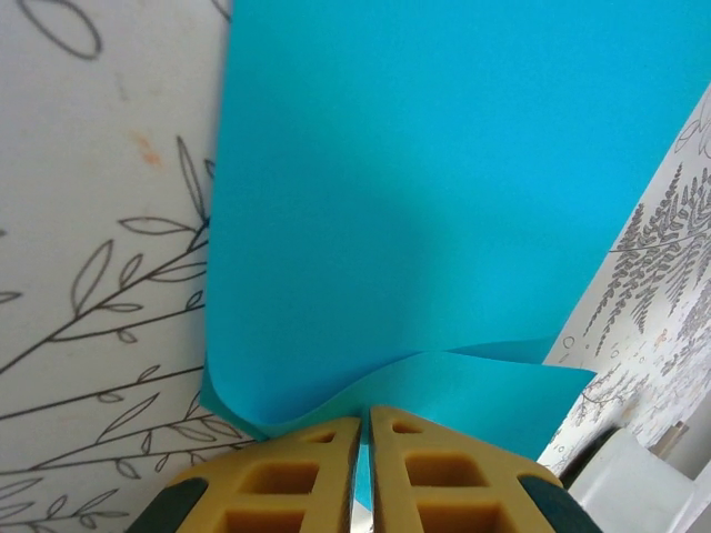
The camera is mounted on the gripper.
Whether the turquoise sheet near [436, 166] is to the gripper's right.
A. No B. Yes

B

